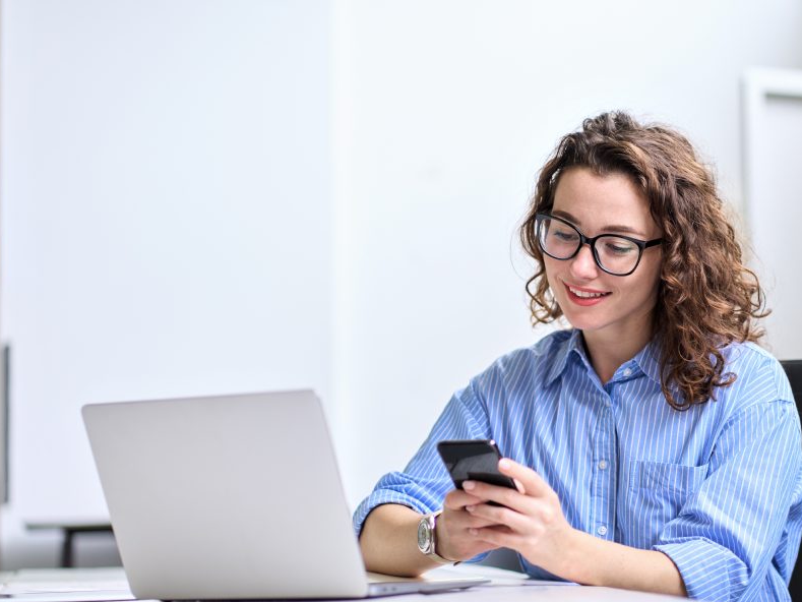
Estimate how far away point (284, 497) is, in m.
1.09
